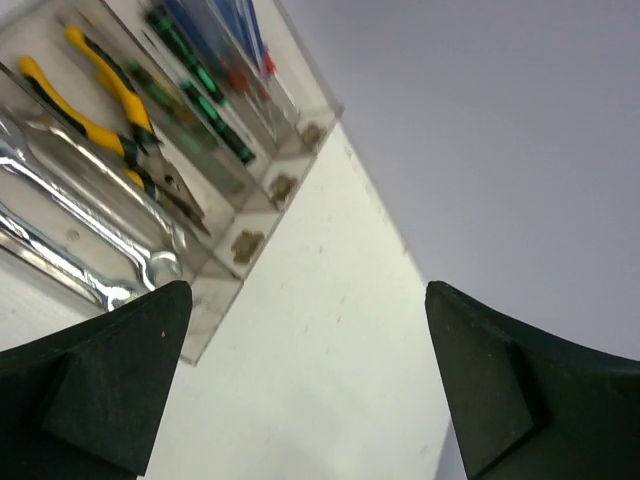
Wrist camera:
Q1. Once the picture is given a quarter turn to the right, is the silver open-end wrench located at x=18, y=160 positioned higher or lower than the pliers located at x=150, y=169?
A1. higher

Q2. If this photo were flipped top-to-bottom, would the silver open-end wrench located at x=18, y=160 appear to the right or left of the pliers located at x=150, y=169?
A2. left

